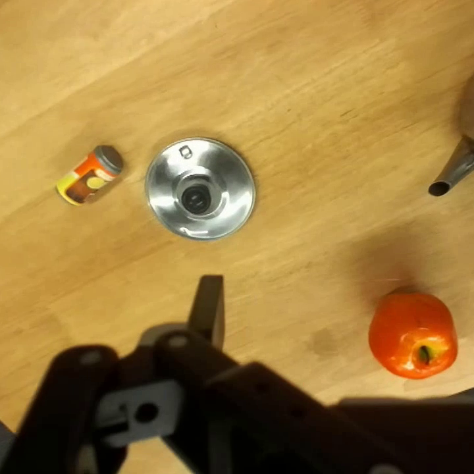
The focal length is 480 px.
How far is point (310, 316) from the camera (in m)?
0.490
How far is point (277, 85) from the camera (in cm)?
39.1
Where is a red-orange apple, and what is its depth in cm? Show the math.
Pixel: (413, 336)
Edges: (368, 335), (456, 335)
Size in the image = 456 - 368 = 88 px
True size ≈ 7.4 cm
Distance from the camera = focal length · true size / size in the image = 480 · 7.4 / 88 = 40.4 cm
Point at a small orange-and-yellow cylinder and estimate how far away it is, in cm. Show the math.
Pixel: (89, 175)
Edges: (65, 200), (117, 151)
Size in the image = √((117 - 65)² + (200 - 151)²) = 71 px
True size ≈ 6.1 cm
Distance from the camera = focal length · true size / size in the image = 480 · 6.1 / 71 = 41.2 cm
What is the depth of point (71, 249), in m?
0.458
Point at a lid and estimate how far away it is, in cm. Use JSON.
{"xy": [200, 188], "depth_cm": 40.0}
